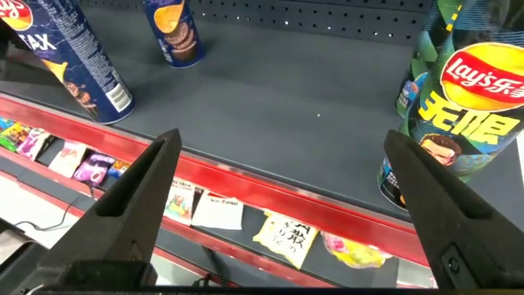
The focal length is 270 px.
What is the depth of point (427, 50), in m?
0.262
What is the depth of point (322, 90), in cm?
37.6
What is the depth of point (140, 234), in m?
0.084
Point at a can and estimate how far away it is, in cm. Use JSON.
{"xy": [47, 21], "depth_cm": 26.7}
